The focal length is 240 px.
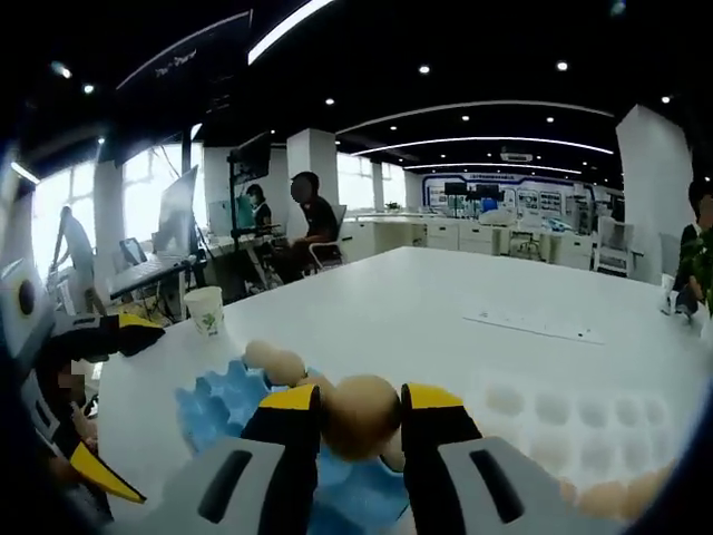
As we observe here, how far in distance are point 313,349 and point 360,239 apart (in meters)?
3.091

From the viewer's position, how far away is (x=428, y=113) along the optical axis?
3.648 metres

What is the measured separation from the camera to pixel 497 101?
97.55 inches

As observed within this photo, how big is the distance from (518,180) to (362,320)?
7.222 meters

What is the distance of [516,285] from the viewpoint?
0.518 metres

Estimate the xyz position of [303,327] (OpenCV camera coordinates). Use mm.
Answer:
(-102, 91, 407)

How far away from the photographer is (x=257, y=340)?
9.90 inches

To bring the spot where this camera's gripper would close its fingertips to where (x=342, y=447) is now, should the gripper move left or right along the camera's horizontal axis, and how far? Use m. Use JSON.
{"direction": "left", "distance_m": 0.020}

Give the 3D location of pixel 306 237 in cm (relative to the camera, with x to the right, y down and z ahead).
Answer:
(-47.6, -34.3, 204.0)

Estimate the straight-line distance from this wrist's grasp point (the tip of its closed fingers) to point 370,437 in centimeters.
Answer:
4.5

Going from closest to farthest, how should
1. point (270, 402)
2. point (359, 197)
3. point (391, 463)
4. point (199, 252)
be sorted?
point (270, 402) < point (391, 463) < point (199, 252) < point (359, 197)

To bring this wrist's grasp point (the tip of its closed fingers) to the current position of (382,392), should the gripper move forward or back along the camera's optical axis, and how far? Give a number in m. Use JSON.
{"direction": "back", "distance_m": 0.030}

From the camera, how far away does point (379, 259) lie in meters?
0.878

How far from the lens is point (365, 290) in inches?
22.58

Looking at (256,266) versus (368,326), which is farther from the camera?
(256,266)

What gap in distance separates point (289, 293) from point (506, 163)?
7076 mm

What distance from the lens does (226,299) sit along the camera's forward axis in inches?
81.70

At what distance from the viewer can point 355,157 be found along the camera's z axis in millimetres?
5707

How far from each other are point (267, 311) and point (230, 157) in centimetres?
159.4

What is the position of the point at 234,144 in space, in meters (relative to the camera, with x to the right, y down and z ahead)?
(-2.660, -2.795, 3.878)

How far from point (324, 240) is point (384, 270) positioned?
1.392m

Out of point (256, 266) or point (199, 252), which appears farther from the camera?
point (256, 266)

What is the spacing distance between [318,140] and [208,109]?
164.23 inches

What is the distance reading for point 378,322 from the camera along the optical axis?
412 millimetres

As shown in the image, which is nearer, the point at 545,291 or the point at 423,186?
the point at 545,291

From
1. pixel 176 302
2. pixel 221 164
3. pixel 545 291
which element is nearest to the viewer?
pixel 545 291

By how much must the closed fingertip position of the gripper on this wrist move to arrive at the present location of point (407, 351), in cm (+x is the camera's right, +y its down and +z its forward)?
(5.6, 5.2, 19.3)
